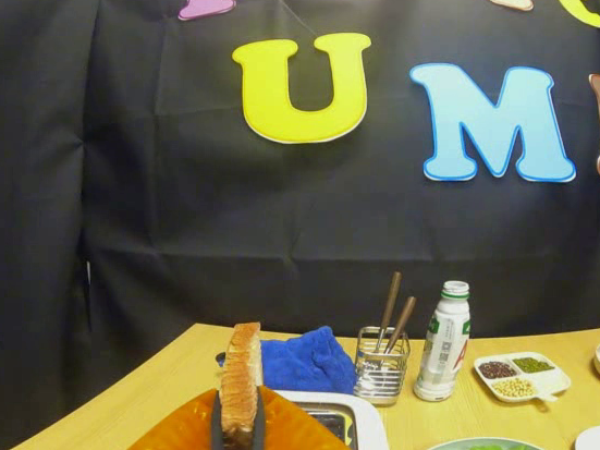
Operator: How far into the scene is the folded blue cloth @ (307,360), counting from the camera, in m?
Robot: 0.479 metres from the camera.
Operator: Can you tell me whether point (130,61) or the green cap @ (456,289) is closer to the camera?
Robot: The nearer one is the green cap @ (456,289).
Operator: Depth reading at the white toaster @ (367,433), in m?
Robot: Maybe 0.183 metres.
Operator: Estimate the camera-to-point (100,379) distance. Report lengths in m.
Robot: 0.835 metres.
